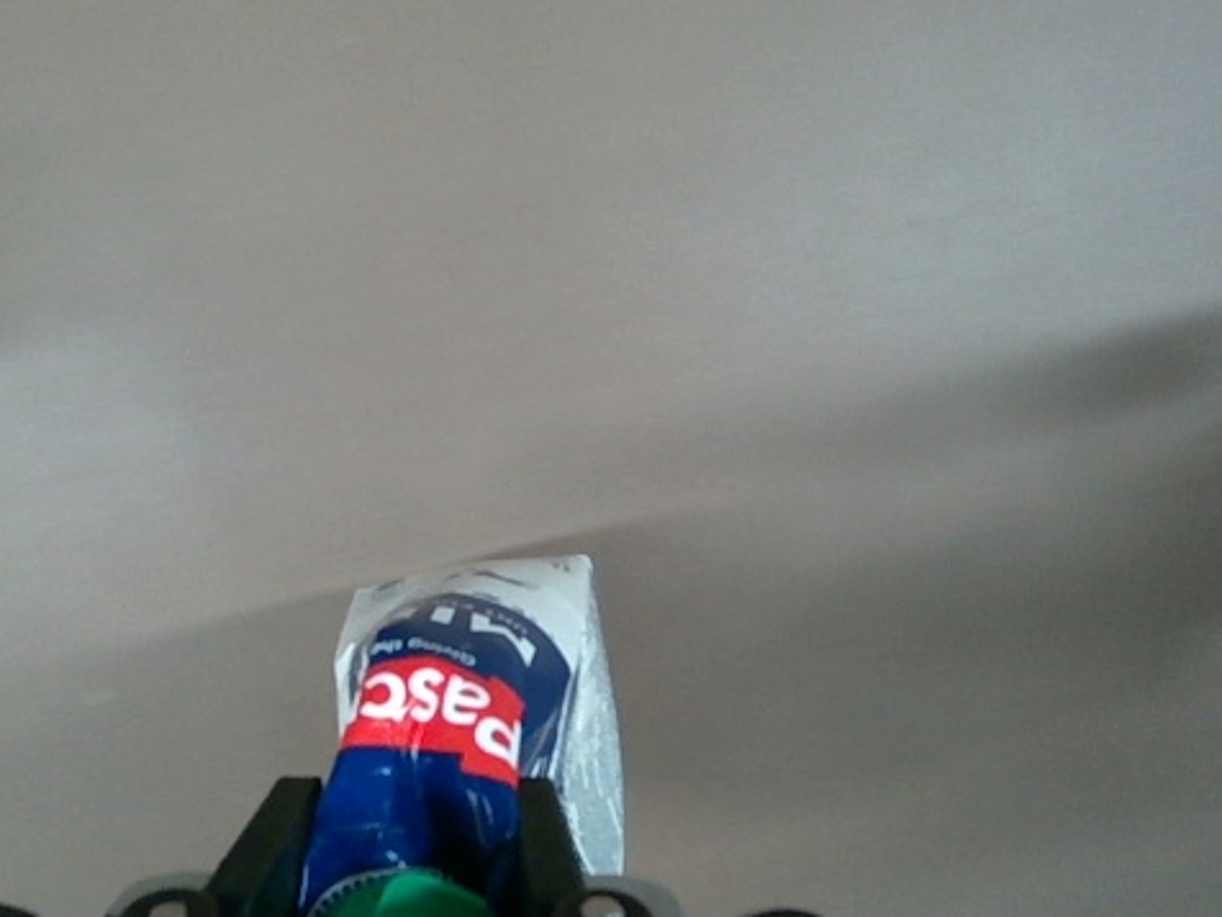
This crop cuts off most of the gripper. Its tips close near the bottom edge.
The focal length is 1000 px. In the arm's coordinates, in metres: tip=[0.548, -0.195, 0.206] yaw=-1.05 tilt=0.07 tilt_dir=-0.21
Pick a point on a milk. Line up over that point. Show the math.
Milk: at (481, 707)
Going straight down, the gripper lands at: (410, 872)
Offset right in the picture ≈ 0.013 m
Offset up in the picture ≈ 0.026 m
Picture right, in the arm's axes = (cos(yaw), sin(yaw)) = (cos(-1.05), sin(-1.05)) = (0.498, -0.867)
Picture up, in the arm's axes = (-sin(yaw), cos(yaw)) = (0.867, 0.498)
Move = offset right × picture right + offset up × picture up = 0.013 × (0.498, -0.867) + 0.026 × (0.867, 0.498) = (0.029, 0.002) m
New position = tip + move = (0.548, -0.195) + (0.029, 0.002) = (0.577, -0.193) m
Length of the move = √(0.029² + 0.002²) = 0.029 m
Already lined up (within 0.02 m)? 0.029 ≥ 0.02, so no
